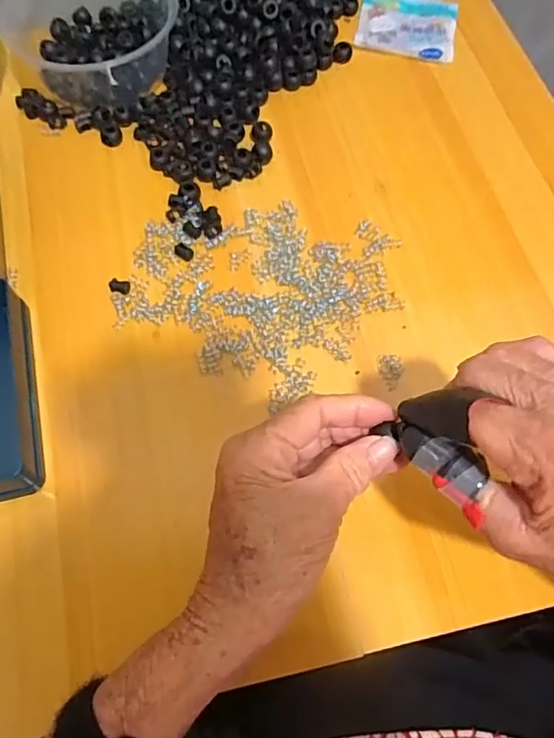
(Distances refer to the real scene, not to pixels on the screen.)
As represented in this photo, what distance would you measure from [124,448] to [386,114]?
1.219 feet

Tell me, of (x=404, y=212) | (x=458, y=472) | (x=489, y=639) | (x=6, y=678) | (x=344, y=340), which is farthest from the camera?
(x=404, y=212)

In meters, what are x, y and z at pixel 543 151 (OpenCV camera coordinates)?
(0.227, -0.184, 0.477)

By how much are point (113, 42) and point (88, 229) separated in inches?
7.89

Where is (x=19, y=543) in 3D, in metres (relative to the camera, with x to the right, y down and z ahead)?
(-0.156, 0.106, 0.317)

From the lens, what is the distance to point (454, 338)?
39.5cm

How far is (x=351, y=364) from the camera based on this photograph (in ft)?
1.250

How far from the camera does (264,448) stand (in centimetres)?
24.5

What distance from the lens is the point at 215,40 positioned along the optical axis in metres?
0.500

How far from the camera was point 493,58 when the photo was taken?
0.533 metres

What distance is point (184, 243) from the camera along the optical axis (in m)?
0.425

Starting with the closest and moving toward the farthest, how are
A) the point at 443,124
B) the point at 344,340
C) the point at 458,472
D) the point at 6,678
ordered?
the point at 458,472, the point at 6,678, the point at 344,340, the point at 443,124

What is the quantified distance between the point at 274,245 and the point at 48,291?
6.86 inches

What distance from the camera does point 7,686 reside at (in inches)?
11.13

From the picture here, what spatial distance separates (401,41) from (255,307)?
33.6cm

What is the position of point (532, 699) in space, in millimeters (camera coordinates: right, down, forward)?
(150, 195, 307)

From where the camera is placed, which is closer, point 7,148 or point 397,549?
point 397,549

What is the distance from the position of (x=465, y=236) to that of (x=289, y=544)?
1.019 feet

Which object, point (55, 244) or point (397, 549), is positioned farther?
point (55, 244)

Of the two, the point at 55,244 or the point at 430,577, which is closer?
the point at 430,577

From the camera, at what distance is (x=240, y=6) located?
0.498 m

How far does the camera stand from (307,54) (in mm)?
507

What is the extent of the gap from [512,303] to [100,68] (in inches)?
15.53
